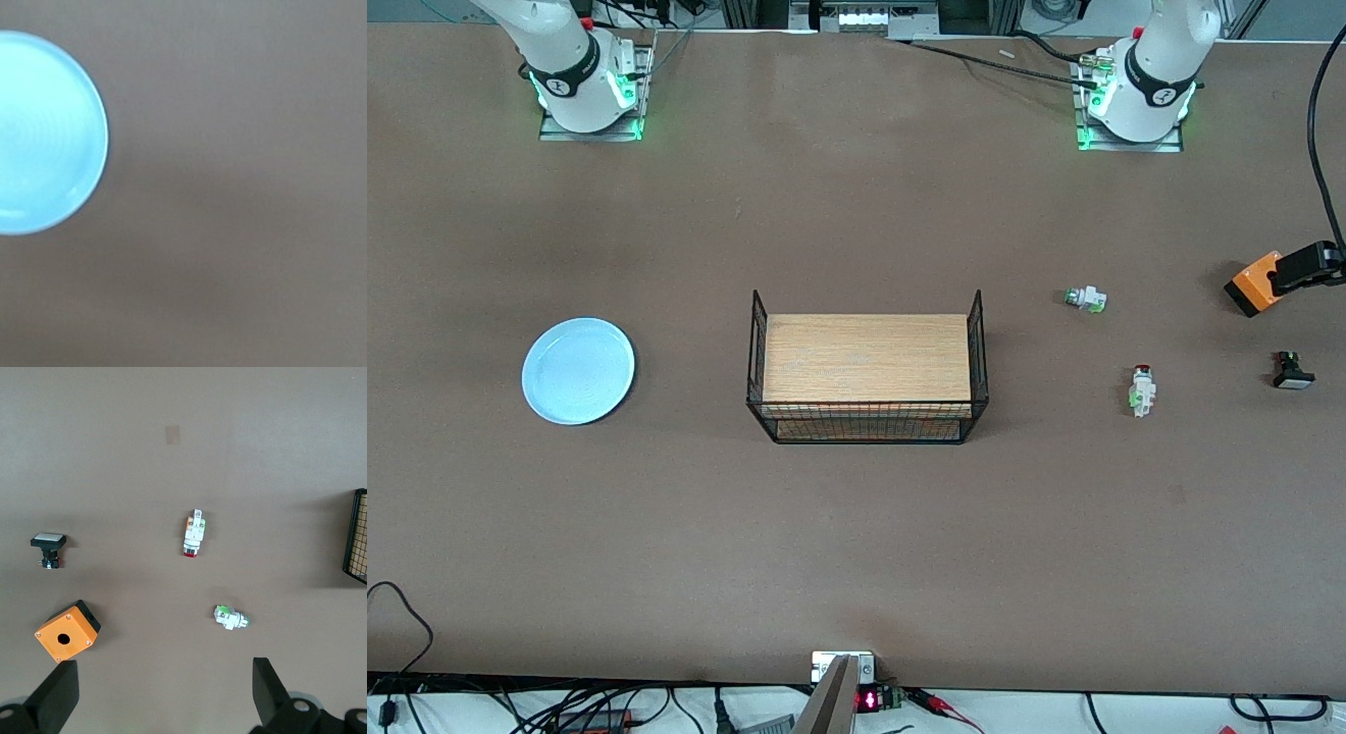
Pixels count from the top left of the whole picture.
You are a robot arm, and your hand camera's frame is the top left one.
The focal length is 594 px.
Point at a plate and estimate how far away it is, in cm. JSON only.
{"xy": [6, 133], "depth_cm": 55.6}
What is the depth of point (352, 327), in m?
0.589
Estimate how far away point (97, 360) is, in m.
0.605
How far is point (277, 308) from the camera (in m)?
0.587
